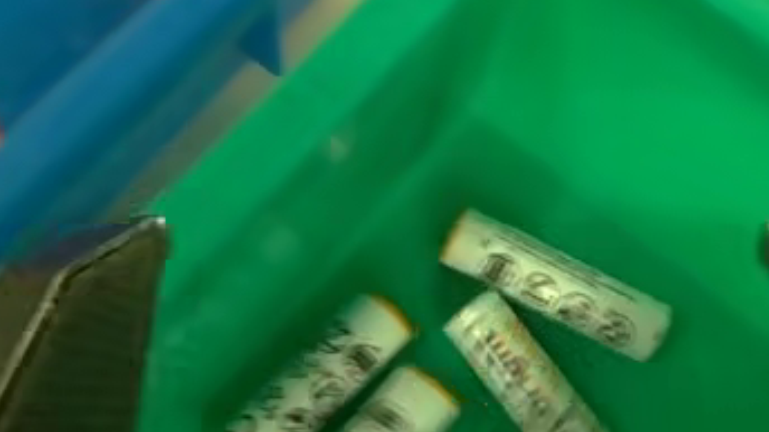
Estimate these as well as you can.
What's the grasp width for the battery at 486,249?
That'd be about 14 mm.
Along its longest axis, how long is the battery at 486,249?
Approximately 53 mm.
